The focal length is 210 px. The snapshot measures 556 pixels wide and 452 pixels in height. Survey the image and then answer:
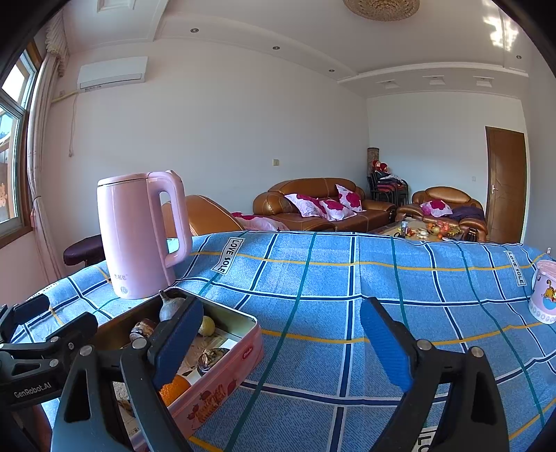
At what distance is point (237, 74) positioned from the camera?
2.096 m

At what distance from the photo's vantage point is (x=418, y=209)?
2766mm

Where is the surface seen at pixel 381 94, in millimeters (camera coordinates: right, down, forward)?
(2161, -3087, 3407)

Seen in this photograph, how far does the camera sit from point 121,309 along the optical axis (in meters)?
0.267

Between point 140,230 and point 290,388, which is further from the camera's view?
point 140,230

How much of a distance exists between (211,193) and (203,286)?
214.3 centimetres

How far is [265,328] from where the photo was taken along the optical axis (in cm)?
25.3

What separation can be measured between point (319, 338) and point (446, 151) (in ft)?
14.170

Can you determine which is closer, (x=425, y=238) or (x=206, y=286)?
(x=206, y=286)

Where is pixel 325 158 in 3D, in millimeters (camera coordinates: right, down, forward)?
(736, -1326, 3272)

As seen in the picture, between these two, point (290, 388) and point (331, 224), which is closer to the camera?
point (290, 388)

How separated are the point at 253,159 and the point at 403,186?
2767 mm

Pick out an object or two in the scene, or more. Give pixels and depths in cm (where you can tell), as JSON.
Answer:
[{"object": "tin", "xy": [222, 375], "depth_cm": 14.4}, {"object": "pink cartoon cup", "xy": [544, 291]}]

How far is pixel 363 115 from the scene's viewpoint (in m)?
3.763

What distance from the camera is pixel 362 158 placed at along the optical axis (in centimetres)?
391.5

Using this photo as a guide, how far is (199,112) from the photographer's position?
77.69 inches

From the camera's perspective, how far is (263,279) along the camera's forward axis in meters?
0.353

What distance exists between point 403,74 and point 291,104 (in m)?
2.134
